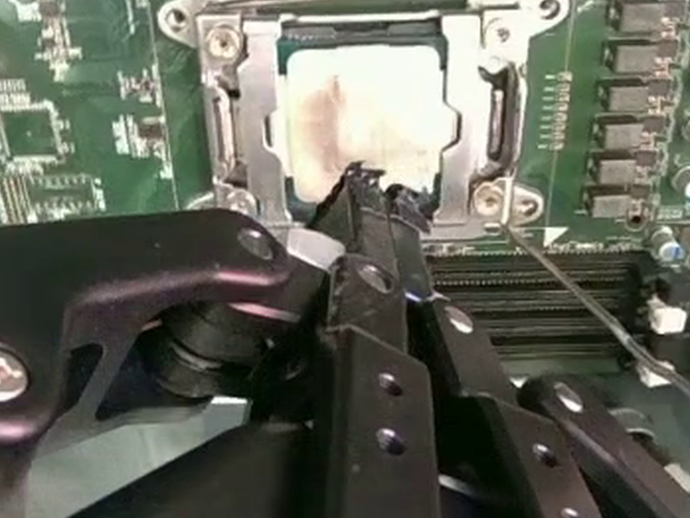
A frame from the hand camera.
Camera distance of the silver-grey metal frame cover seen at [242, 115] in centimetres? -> 20.5 centimetres
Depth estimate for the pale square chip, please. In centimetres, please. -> 20.4 centimetres
